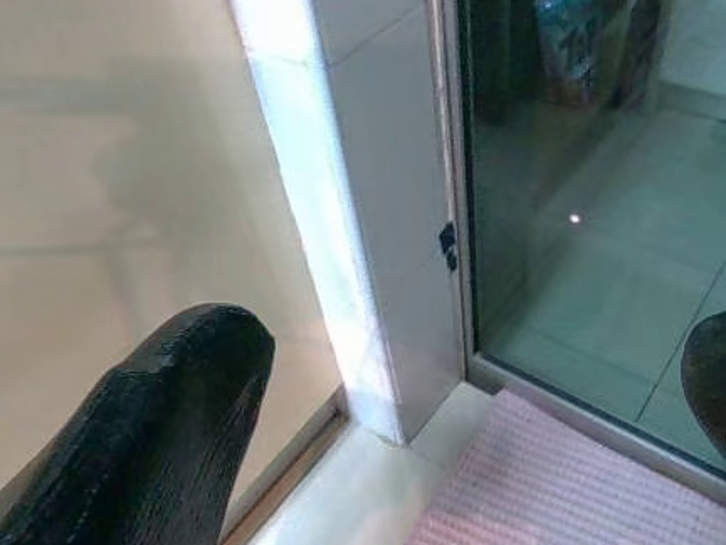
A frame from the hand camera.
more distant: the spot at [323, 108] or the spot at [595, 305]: The spot at [595, 305]
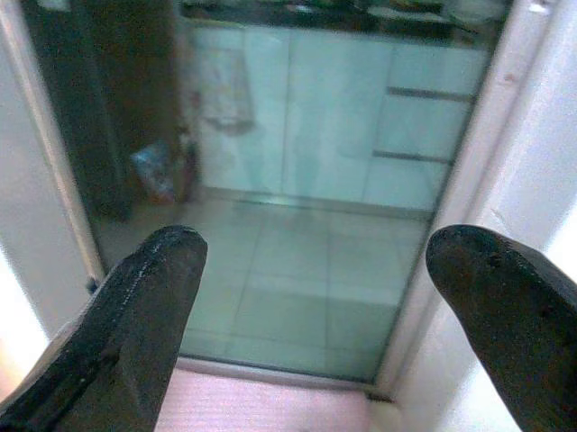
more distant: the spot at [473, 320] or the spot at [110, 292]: The spot at [473, 320]
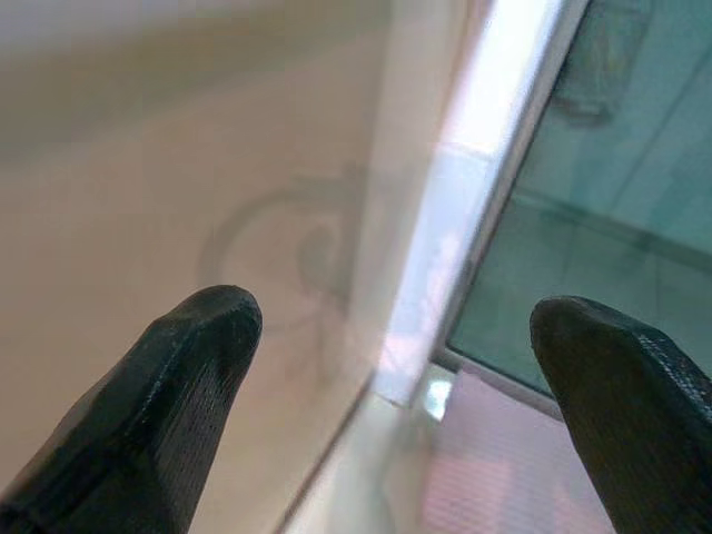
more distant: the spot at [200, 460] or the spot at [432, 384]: The spot at [432, 384]
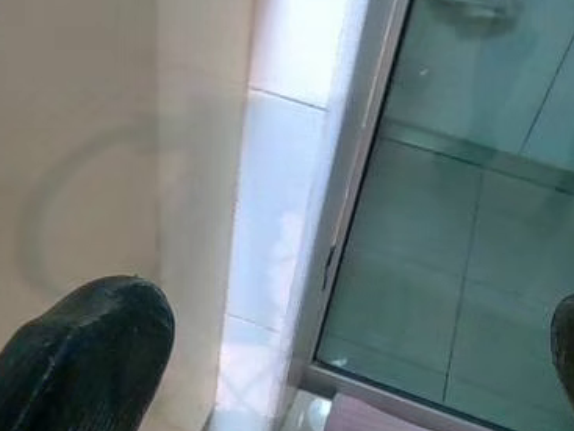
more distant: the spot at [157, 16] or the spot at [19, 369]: The spot at [157, 16]
